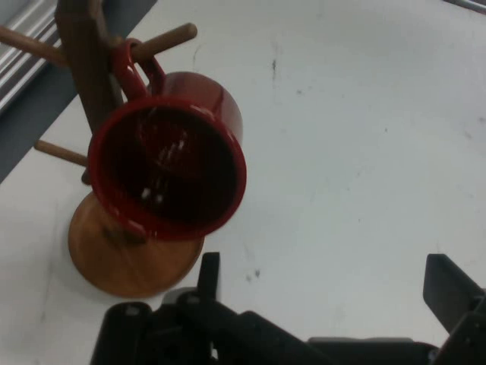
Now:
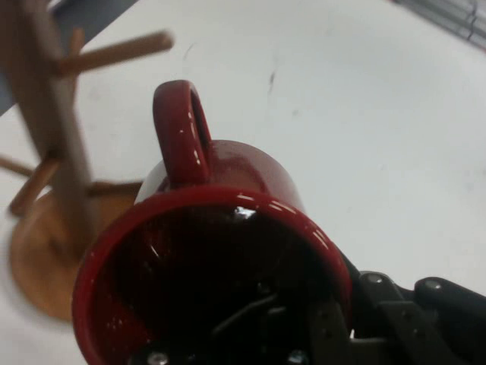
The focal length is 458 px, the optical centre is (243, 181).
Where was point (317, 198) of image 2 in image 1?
[329, 164]
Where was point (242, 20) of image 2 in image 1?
[240, 17]
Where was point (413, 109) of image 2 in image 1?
[409, 73]
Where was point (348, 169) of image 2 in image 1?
[355, 135]
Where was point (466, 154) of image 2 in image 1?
[464, 107]
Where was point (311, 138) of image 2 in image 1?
[317, 113]
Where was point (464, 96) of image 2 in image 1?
[455, 55]
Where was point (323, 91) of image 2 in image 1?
[323, 69]
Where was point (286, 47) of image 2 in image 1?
[283, 35]
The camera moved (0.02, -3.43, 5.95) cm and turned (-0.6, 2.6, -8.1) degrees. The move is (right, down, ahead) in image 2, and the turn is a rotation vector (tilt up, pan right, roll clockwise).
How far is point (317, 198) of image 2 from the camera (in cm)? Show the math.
Same point in image 1: (329, 164)
Lens distortion: small
Corrected for the turn = (329, 164) rotated by (0.6, -2.6, 8.1) degrees = (310, 170)
Disparity in y = 170 - 198 = -28 px
Pixels from centre = 170 - 181 = -11 px
Depth = (focal length × move down - pixels from centre × move ahead) / disparity = (458 × (-3.43) - (-11) × 5.95) / (-28) = (-1570.94 - (-65.45)) / (-28) = -1505.49 / (-28) = 53.8 cm
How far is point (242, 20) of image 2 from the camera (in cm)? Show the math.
Same point in image 1: (240, 17)
Lens distortion: small
Corrected for the turn = (240, 17) rotated by (0.6, -2.6, 8.1) degrees = (243, 11)
Disparity in y = 11 - 20 = -9 px, too small to triangulate
Depth ≈ 67.5 cm
